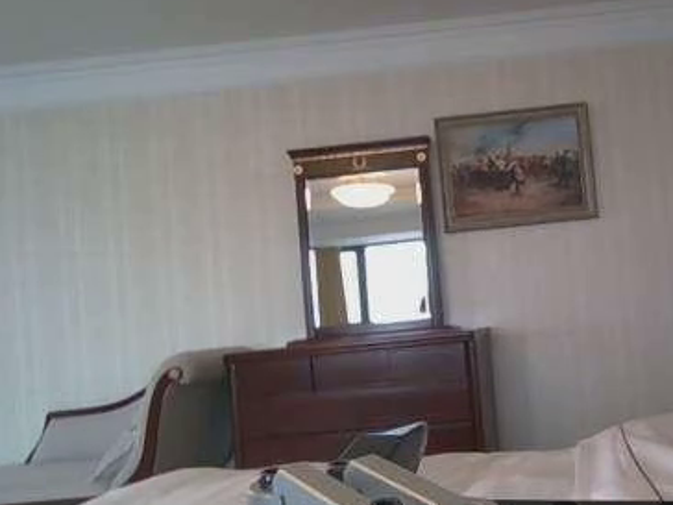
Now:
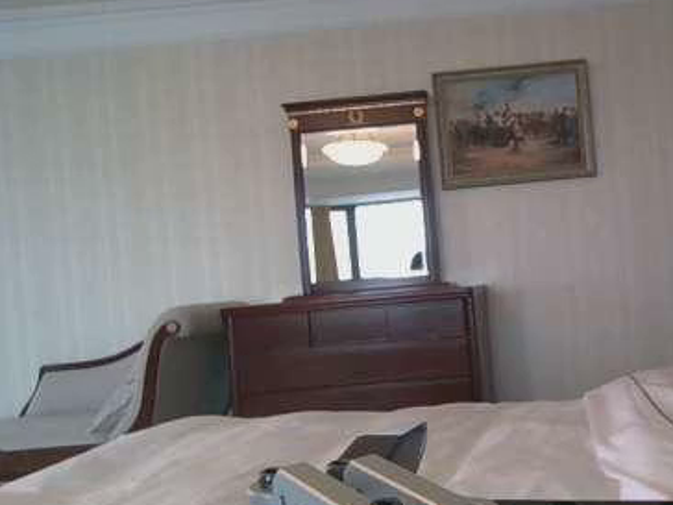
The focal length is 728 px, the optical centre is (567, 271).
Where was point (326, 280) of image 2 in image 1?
[329, 324]
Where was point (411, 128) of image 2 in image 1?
[413, 172]
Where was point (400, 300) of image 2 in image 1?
[401, 344]
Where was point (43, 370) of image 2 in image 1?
[50, 417]
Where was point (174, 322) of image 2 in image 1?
[177, 369]
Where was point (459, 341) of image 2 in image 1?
[460, 385]
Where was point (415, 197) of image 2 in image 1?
[420, 239]
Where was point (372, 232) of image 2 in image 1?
[375, 276]
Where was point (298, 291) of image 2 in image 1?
[302, 335]
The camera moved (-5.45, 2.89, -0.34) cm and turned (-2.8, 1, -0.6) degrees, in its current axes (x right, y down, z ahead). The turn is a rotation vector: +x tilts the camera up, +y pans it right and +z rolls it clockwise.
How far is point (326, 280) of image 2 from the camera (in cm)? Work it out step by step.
In image 1: (329, 324)
Lens distortion: small
With the camera's turn undone = (329, 324) rotated by (2.8, -1, 0.6) degrees = (315, 286)
Disparity in x = 315 - 326 = -11 px
Pixels from centre = 315 - 567 = -252 px
Depth = (focal length × move right - pixels from centre × move ahead) / disparity = (728 × (-5.45) - (-252) × (-0.34)) / (-11) = (-3967.6 - 85.68) / (-11) = -4053.28 / (-11) = 368.5 cm
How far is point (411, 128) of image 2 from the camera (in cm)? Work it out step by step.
In image 1: (413, 172)
Lens distortion: small
With the camera's turn undone = (413, 172) rotated by (2.8, -1, 0.6) degrees = (400, 133)
Disparity in x = 400 - 411 = -11 px
Pixels from centre = 400 - 567 = -167 px
Depth = (focal length × move right - pixels from centre × move ahead) / disparity = (728 × (-5.45) - (-167) × (-0.34)) / (-11) = (-3967.6 - 56.78) / (-11) = -4024.38 / (-11) = 365.9 cm
